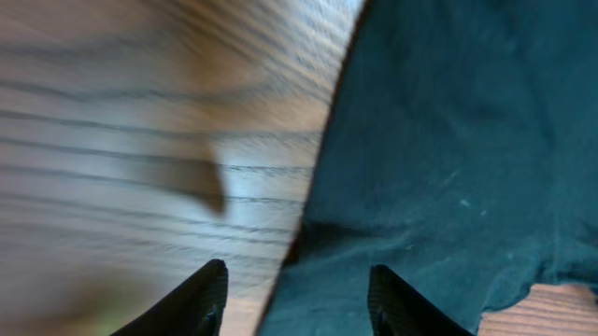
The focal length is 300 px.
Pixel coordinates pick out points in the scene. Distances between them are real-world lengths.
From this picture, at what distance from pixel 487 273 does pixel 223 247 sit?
0.129 meters

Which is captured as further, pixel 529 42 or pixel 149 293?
pixel 149 293

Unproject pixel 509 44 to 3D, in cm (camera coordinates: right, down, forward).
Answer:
(6.4, -3.8, 9.2)

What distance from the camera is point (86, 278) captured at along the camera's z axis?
0.108 metres

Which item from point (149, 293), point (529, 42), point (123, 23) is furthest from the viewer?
point (149, 293)

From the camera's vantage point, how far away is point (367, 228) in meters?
0.121

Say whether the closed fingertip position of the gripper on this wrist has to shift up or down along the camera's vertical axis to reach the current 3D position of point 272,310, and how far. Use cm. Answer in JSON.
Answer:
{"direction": "down", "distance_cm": 3.1}

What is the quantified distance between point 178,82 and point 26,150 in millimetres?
46

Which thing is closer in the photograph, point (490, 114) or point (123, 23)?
point (123, 23)

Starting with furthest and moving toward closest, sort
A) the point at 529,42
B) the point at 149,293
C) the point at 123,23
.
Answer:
the point at 149,293 > the point at 529,42 > the point at 123,23

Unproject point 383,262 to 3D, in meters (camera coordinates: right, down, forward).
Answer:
(0.037, 0.041, 0.133)

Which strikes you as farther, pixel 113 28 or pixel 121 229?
pixel 121 229

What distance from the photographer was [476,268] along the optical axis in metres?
0.145

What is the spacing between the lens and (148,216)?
99mm

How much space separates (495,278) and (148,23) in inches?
7.15

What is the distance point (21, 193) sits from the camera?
8.8 cm

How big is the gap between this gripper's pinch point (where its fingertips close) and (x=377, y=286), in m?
0.025

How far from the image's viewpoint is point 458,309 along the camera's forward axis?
0.160 m

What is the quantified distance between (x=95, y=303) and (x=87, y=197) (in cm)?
5.1

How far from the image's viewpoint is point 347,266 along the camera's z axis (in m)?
0.131

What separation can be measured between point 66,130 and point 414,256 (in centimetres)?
13.5

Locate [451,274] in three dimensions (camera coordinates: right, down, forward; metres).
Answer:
(0.073, 0.051, 0.145)

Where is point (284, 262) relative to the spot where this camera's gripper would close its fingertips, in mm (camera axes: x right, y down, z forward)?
(-5, 4, 28)

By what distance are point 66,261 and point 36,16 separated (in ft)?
0.255

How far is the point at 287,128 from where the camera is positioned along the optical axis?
9.3cm

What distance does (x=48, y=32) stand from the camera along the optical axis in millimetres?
69

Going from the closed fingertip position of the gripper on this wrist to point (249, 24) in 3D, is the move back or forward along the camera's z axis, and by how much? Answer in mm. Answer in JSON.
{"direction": "back", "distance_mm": 19}
